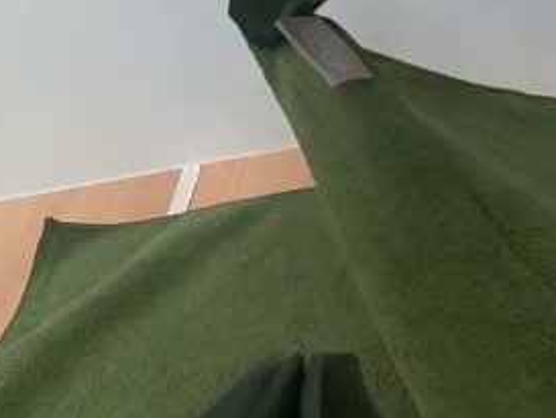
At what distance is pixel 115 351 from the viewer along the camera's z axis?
1.212 ft

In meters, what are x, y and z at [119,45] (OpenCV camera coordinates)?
(-0.091, -0.096, 0.479)

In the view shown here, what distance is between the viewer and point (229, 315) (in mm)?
370

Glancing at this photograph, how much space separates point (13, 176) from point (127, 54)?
0.121 metres

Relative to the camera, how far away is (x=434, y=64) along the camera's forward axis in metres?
0.463

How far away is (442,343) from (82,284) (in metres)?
0.233

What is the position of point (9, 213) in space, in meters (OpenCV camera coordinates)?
(-0.167, 0.002, 0.526)

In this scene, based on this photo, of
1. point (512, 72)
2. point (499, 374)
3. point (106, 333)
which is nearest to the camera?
point (499, 374)

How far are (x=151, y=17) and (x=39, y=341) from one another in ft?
0.637

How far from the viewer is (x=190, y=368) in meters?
0.348

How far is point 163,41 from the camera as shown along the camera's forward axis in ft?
1.555

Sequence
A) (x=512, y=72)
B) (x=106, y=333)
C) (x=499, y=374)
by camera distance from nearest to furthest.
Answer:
(x=499, y=374) → (x=106, y=333) → (x=512, y=72)

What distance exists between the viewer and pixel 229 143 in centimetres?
50.8

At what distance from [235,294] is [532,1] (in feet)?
0.772

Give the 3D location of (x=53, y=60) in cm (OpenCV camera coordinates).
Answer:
(-13.0, -8.8, 48.8)

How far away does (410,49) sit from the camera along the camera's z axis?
46.0cm

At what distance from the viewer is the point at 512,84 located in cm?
46.5

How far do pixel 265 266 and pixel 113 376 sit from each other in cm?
8.7

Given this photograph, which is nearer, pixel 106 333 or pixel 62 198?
pixel 106 333

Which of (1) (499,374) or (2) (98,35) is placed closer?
(1) (499,374)

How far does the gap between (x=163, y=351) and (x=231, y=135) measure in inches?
7.11

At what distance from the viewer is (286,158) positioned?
494 mm
